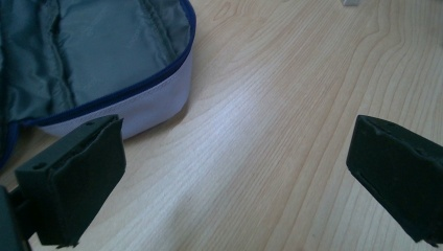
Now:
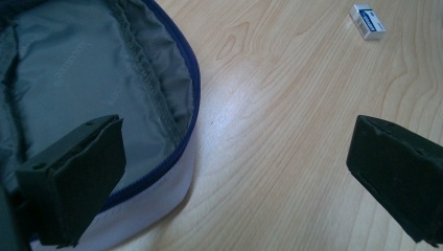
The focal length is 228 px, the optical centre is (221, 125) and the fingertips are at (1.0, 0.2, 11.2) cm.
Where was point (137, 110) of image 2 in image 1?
[148, 50]
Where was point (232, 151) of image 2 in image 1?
[221, 84]
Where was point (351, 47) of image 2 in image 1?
[331, 11]
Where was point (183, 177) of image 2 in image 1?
[181, 91]
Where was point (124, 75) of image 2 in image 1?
[139, 28]
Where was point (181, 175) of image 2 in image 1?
[179, 88]
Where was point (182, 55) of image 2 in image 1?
[183, 10]
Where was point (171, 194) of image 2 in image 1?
[172, 102]
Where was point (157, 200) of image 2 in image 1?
[160, 100]
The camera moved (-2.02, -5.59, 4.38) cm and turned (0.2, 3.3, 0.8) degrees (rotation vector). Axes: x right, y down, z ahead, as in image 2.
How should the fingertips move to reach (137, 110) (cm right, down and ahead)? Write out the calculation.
Match in image 1: (148, 50)
Lens distortion: small
With the camera's turn undone = (148, 50) rotated by (-0.2, -3.3, -0.8) degrees = (132, 50)
Parallax in y = 50 − 110 = -60 px
Pixels from centre = 50 − 125 = -75 px
Depth = (focal length × move down − pixels from centre × move ahead) / parallax = (228 × (-5.59) − (-75) × 4.38) / (-60) = (-1274.52 − (-328.5)) / (-60) = -946.02 / (-60) = 15.8 cm
Right of the camera = (x − centre x) × depth / focal length = (137 − 221) × 15.8 / 228 = -5.8 cm
Down from the camera = (y − centre y) × depth / focal length = (110 − 125) × 15.8 / 228 = -1.0 cm
From the fingertips = (right, down, depth) − fingertips = (-5.8, -1.0, 15.8) − (1.0, 0.2, 11.2) = (-6.8, -1.2, 4.6) cm
If I closed now, would that point be between the fingertips? no
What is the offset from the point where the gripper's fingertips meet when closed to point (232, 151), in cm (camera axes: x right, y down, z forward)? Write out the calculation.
Match in image 1: (221, 84)
Lens distortion: small
With the camera's turn undone = (221, 84) rotated by (-0.2, -3.3, -0.8) degrees = (207, 85)
Parallax in y = 85 − 151 = -66 px
Pixels from centre = 85 − 125 = -40 px
Depth = (focal length × move down − pixels from centre × move ahead) / parallax = (228 × (-5.59) − (-40) × 4.38) / (-66) = (-1274.52 − (-175.2)) / (-66) = -1099.32 / (-66) = 16.7 cm
Right of the camera = (x − centre x) × depth / focal length = (232 − 221) × 16.7 / 228 = 0.8 cm
Down from the camera = (y − centre y) × depth / focal length = (151 − 125) × 16.7 / 228 = 1.9 cm
From the fingertips = (right, down, depth) − fingertips = (0.8, 1.9, 16.7) − (1.0, 0.2, 11.2) = (-0.2, 1.7, 5.5) cm
If I closed now, would that point be between the fingertips? no
